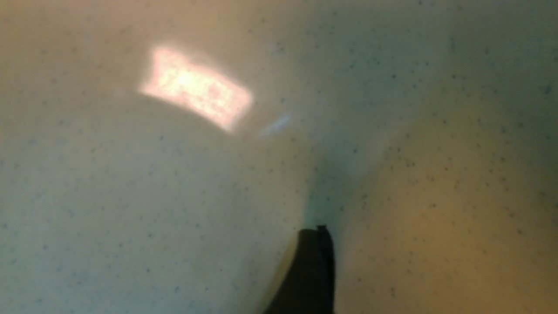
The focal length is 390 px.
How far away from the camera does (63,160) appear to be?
118 mm

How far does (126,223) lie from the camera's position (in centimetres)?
11.8

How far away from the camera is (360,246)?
0.342ft

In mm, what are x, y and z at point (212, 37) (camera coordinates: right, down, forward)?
(-20, -37, 118)

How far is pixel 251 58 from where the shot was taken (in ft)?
0.39

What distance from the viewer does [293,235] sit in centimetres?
12.0

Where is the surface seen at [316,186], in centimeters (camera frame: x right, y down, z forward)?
(1.1, 0.8, 11.8)

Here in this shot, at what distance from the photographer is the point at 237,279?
0.12 meters

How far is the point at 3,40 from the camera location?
0.11 meters

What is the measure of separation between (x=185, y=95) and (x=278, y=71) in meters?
0.03

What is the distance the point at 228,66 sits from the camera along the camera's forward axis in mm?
120

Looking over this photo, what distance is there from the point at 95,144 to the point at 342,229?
7.8cm

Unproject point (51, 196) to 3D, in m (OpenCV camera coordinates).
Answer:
(-0.068, 0.010, 0.117)

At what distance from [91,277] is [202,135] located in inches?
2.06

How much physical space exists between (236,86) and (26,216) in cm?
7.2

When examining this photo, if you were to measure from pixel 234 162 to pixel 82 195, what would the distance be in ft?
0.15

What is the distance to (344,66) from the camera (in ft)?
0.36

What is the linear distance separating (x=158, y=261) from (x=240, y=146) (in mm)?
42
